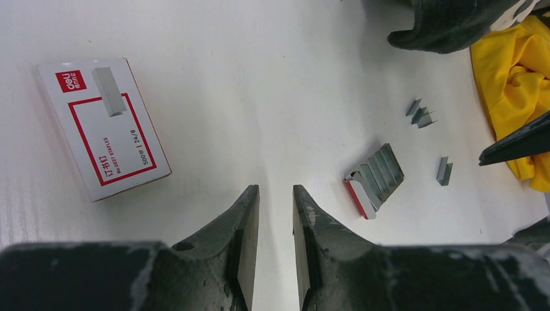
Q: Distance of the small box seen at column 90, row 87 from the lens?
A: Around 13.8 centimetres.
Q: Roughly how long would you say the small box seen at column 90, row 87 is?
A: I make the small box seen at column 90, row 87 about 6.7 centimetres.
